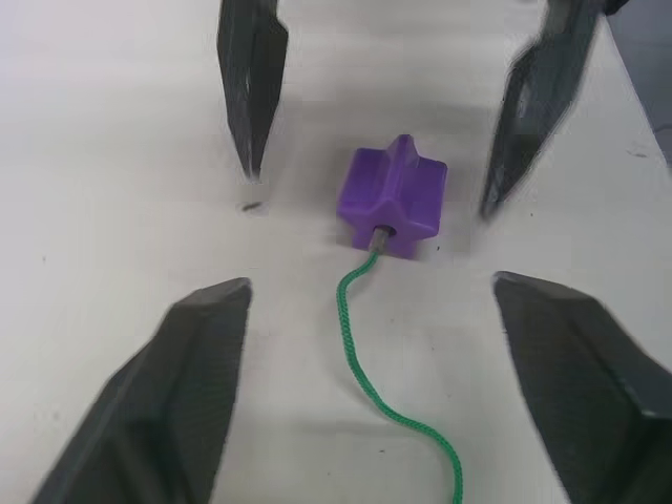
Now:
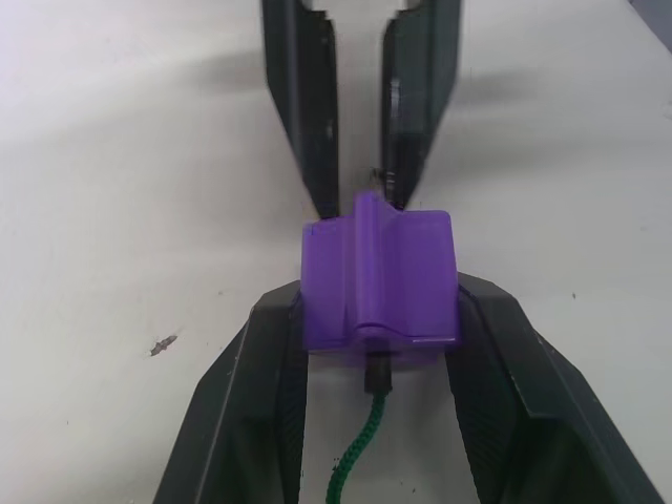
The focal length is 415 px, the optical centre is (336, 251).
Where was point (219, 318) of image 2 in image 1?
[291, 200]
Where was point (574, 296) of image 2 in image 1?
[527, 242]
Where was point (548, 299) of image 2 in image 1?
[509, 240]
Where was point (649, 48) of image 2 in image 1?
[634, 108]
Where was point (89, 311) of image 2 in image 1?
[205, 177]
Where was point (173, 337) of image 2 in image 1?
[258, 204]
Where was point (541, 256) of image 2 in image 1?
[513, 215]
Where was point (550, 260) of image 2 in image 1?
[518, 219]
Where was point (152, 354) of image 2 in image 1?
[242, 210]
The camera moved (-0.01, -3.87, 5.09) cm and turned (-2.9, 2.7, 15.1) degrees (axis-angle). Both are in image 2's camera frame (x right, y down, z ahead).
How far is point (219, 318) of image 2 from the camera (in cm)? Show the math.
Match in image 1: (291, 200)
Lens distortion: small
Without the rotation = (291, 200) rotated by (2.9, -2.7, -15.1) degrees = (256, 195)
Shift in y = 195 - 318 = -123 px
Pixels from centre = 195 - 251 = -56 px
Depth = (focal length × move down - pixels from centre × move ahead) / shift = (415 × (-3.87) - (-56) × 5.09) / (-123) = (-1606.05 - (-285.04)) / (-123) = -1321.01 / (-123) = 10.7 cm
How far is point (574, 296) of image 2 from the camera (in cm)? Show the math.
Match in image 1: (527, 242)
Lens distortion: small
Without the rotation = (527, 242) rotated by (2.9, -2.7, -15.1) degrees = (493, 175)
Shift in y = 175 - 296 = -121 px
Pixels from centre = 175 - 251 = -76 px
Depth = (focal length × move down - pixels from centre × move ahead) / shift = (415 × (-3.87) - (-76) × 5.09) / (-121) = (-1606.05 - (-386.84)) / (-121) = -1219.21 / (-121) = 10.1 cm
